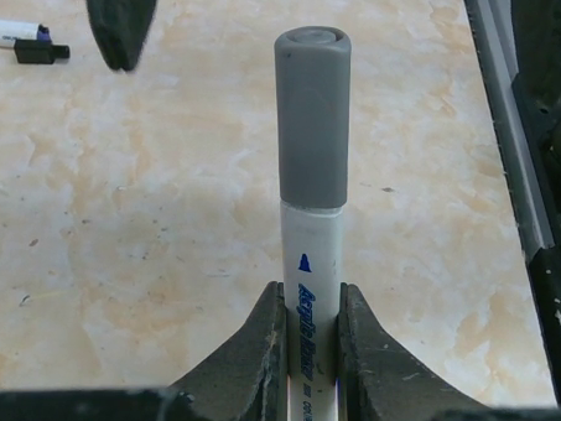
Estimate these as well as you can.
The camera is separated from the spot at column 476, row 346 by 277 millimeters.
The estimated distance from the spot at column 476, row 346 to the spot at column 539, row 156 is 158 millimeters.
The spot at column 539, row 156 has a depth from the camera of 362 millimeters.
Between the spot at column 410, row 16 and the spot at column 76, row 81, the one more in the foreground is the spot at column 76, row 81.
